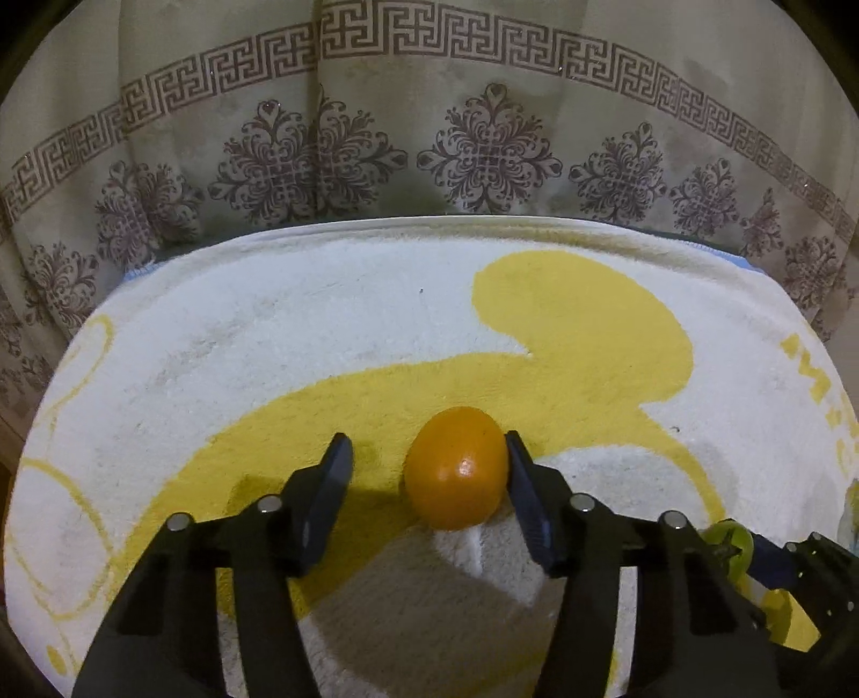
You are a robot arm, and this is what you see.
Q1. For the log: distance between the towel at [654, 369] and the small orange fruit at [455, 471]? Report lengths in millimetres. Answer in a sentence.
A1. Measured in 3D, the distance from the towel at [654, 369] to the small orange fruit at [455, 471] is 142 mm.

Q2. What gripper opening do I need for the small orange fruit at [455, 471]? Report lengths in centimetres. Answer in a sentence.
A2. To fit around the small orange fruit at [455, 471], the fingers should spread 3 cm.

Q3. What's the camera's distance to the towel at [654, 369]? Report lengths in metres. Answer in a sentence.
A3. The towel at [654, 369] lies at roughly 0.16 m from the camera.

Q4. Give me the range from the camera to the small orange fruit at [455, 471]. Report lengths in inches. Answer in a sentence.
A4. The small orange fruit at [455, 471] has a depth from the camera of 4 in.

